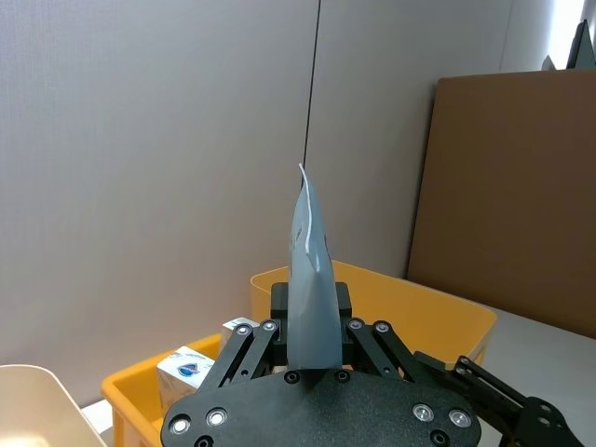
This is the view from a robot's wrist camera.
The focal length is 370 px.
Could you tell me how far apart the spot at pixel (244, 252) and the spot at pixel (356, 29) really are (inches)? 16.8 in.
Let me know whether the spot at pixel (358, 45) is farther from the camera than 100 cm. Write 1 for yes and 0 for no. 0
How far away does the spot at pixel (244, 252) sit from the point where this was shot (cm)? 54.8 cm.
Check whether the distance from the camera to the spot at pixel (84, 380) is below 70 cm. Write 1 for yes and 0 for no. 1
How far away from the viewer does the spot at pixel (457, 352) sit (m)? 0.528 m.
